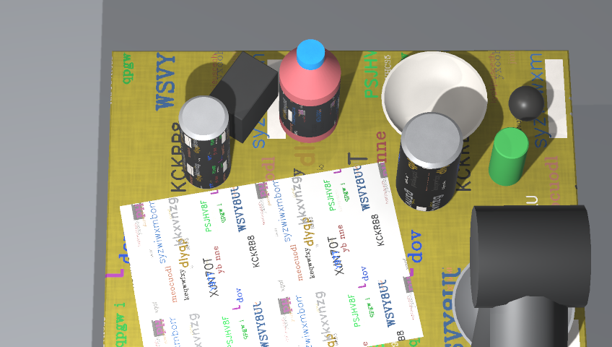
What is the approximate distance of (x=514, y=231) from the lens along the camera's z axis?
6.239ft

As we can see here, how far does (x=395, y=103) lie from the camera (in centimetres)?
258.6

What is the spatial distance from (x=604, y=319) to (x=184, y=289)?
96.1 centimetres

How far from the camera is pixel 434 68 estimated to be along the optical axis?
8.537 feet

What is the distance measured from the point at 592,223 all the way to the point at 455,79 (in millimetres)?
801

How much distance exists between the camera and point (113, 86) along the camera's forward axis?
8.531 ft

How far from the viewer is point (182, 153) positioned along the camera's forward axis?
8.190 feet

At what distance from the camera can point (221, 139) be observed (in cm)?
244.5

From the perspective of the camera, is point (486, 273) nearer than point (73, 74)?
Yes

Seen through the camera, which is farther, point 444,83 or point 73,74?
point 73,74

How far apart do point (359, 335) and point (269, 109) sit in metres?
0.286

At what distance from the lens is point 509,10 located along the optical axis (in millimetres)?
3483

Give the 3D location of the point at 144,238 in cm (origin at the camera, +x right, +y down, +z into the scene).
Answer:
(-17.6, 7.1, 252.5)

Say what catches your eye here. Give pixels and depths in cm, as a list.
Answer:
- cylinder (508, 156): 248.8 cm
- bowl (434, 91): 259.8 cm

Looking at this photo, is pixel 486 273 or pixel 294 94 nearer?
pixel 486 273

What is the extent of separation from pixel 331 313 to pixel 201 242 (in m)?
0.163

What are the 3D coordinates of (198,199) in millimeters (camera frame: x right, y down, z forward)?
(-118, 29, 2544)

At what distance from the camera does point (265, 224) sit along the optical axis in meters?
2.533
